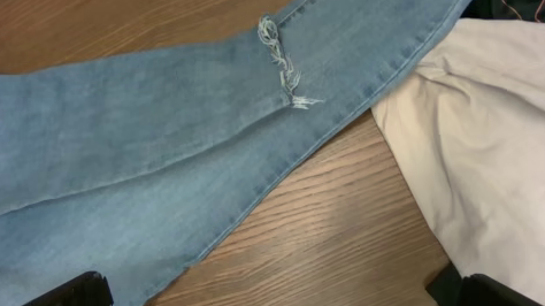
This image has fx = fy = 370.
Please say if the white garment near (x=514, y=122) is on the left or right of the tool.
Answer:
right
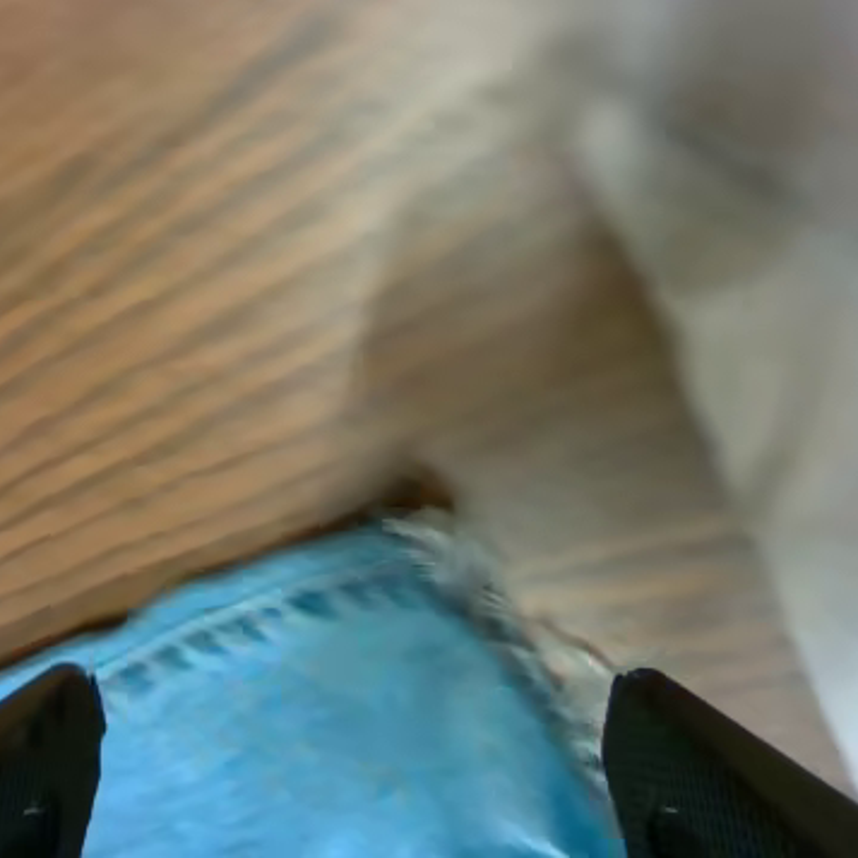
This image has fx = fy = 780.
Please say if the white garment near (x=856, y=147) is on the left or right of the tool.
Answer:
right
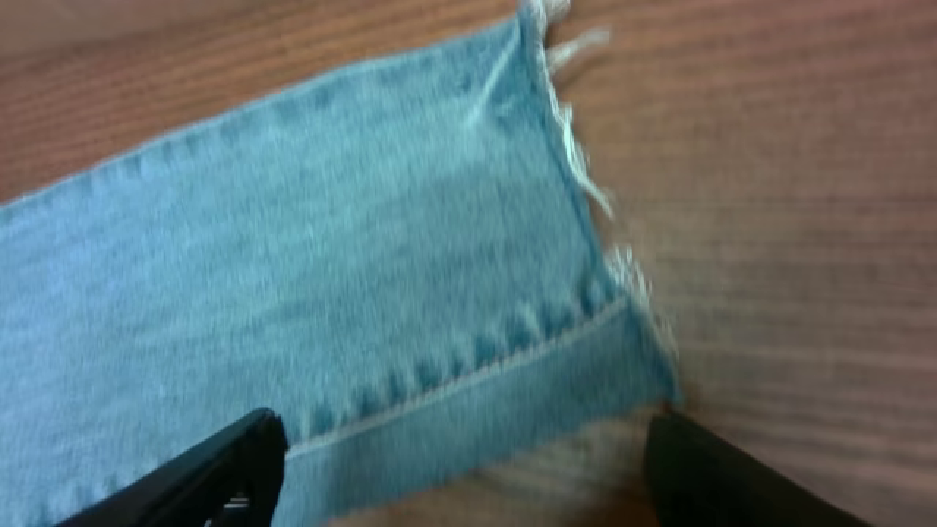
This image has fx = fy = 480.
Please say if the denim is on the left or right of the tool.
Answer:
left
